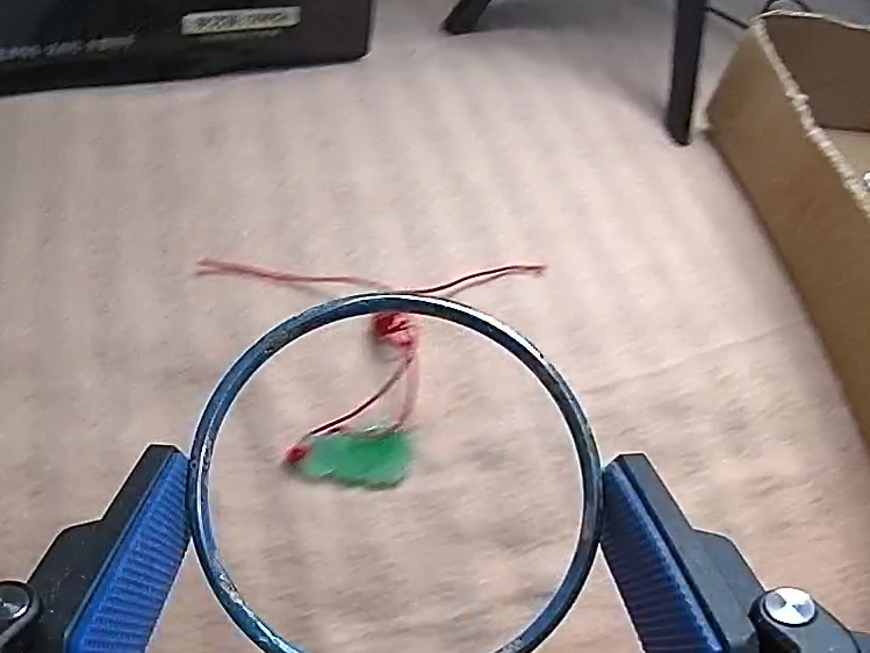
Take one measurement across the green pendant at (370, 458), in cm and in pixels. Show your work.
True span ≈ 3.1 cm
Endpoints: (302, 458), (411, 458)
Span in the image = 411 - 302 = 109 px
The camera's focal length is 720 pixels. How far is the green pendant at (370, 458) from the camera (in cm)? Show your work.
Distance from the camera = focal length * true span / span in the image = 720 * 3.1 / 109 = 20.5 cm
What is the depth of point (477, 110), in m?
0.295
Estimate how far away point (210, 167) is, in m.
0.257
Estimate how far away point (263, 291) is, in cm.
22.8
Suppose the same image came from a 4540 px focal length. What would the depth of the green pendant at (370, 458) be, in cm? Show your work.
Distance from the camera = focal length * true span / span in the image = 4540 * 3.1 / 109 = 129.1 cm
